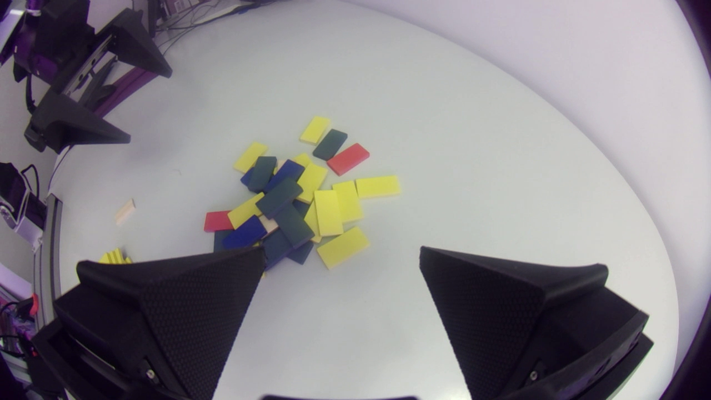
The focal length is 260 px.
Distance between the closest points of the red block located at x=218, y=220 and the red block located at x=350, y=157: 0.114 meters
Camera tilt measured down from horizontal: 60°
